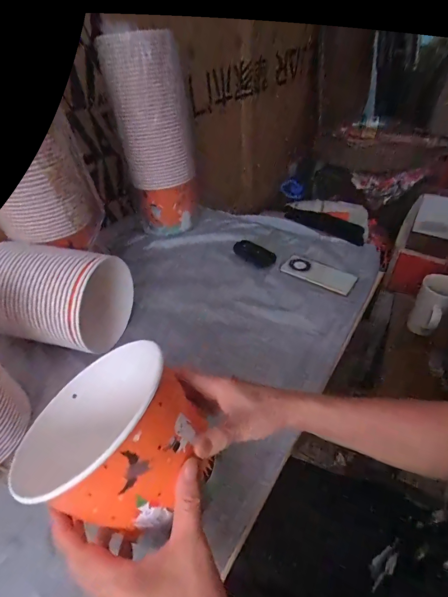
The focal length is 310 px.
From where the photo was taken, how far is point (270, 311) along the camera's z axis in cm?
62.4

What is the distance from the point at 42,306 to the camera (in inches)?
20.37

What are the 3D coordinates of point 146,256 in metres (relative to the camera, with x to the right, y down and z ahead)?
(-0.185, -0.100, 0.743)

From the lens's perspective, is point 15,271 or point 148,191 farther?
point 148,191

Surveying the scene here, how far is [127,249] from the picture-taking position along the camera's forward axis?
72.8 centimetres

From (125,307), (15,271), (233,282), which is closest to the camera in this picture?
(15,271)

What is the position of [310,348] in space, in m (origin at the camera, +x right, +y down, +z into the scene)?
(0.155, 0.089, 0.559)

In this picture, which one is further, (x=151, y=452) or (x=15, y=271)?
(x=15, y=271)

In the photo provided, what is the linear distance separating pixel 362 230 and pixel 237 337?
2.634 feet

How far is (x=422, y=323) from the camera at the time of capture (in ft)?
2.631

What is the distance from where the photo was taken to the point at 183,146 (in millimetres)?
709

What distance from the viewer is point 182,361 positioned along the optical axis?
21.98 inches

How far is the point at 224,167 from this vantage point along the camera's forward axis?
1.242m

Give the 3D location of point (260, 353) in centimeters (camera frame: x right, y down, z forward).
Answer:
(6.3, 9.6, 54.5)

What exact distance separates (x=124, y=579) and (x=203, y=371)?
0.329m

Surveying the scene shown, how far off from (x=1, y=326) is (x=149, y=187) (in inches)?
17.38

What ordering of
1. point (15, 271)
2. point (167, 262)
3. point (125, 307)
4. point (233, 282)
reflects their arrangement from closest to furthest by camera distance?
point (15, 271) < point (125, 307) < point (233, 282) < point (167, 262)

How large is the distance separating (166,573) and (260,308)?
0.453m

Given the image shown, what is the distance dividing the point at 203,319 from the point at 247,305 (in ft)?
0.318

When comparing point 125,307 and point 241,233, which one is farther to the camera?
point 241,233

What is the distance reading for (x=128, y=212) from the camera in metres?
0.834

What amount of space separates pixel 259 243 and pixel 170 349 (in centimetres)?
36.2

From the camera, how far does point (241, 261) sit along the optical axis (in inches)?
29.33
